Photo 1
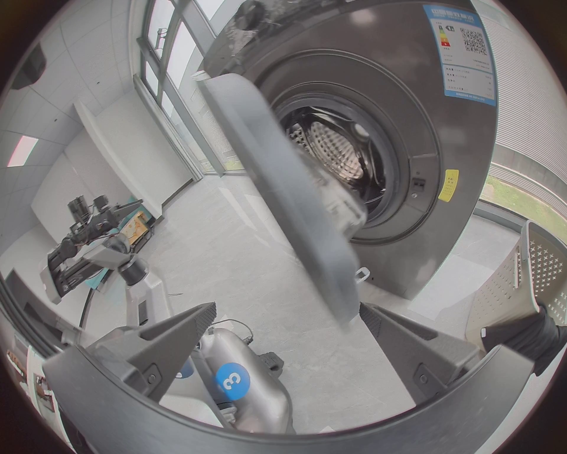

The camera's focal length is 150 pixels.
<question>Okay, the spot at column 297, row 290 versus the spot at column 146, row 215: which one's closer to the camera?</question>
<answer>spot at column 297, row 290</answer>
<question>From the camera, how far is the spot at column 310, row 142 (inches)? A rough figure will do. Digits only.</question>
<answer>23</answer>
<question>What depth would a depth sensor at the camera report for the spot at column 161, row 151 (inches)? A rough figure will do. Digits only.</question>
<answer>102</answer>
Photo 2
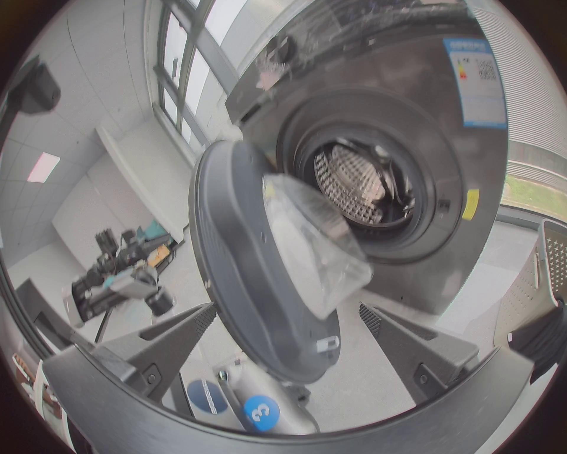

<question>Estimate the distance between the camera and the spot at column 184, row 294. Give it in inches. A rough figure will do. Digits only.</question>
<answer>50</answer>
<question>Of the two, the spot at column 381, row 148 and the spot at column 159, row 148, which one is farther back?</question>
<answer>spot at column 159, row 148</answer>
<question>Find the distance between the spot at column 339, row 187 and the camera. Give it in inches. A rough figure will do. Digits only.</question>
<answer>21</answer>
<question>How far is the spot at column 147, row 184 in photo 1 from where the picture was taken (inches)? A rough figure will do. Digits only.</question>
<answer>101</answer>
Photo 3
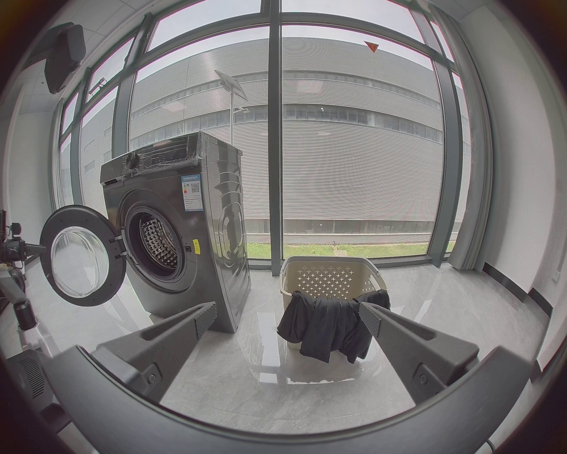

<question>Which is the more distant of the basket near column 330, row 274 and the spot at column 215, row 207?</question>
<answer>basket near column 330, row 274</answer>
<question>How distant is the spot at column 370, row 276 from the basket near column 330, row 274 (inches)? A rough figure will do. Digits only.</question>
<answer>7</answer>
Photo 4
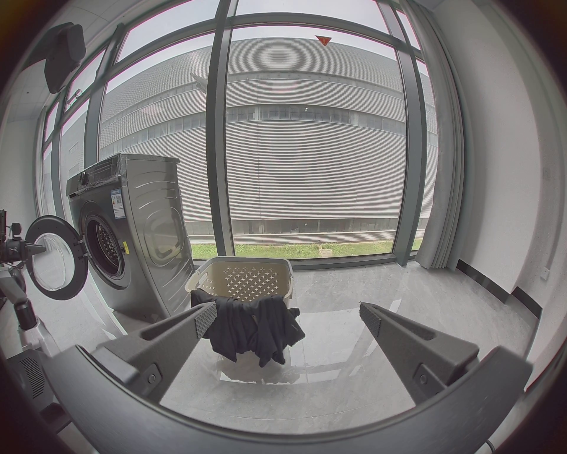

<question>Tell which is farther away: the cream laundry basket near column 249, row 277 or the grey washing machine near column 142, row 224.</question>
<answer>cream laundry basket</answer>
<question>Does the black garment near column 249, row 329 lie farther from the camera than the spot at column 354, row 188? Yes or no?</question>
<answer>no</answer>
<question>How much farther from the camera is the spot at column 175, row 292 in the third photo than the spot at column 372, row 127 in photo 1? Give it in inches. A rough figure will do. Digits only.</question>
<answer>14</answer>
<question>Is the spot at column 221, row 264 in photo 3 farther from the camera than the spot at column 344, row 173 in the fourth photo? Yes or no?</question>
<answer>no</answer>
